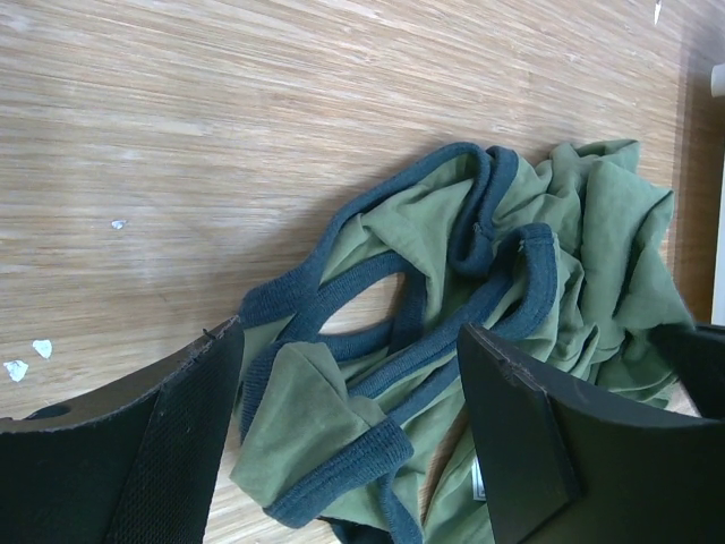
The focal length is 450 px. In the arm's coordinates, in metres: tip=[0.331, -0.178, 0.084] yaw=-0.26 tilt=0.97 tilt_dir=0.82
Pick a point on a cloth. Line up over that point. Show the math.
Cloth: at (539, 254)
Spot straight below the gripper: (292, 312)
Error right in the image ≈ 0.124 m
Error up in the image ≈ 0.024 m
Image right, in the arm's axes = (cos(yaw), sin(yaw)) = (cos(-0.26), sin(-0.26)) = (0.966, -0.257)
Image up, in the arm's axes = (-sin(yaw), cos(yaw)) = (0.257, 0.966)
Move = error right × image right + error up × image up = 0.124 × (0.966, -0.257) + 0.024 × (0.257, 0.966) = (0.126, -0.009) m
Target = tip + move = (0.331, -0.178) + (0.126, -0.009) = (0.457, -0.187) m
Distance to move = √(0.126² + (-0.009)²) = 0.126 m
Lined up before the move (within 0.02 m)? 0.126 ≥ 0.02, so no
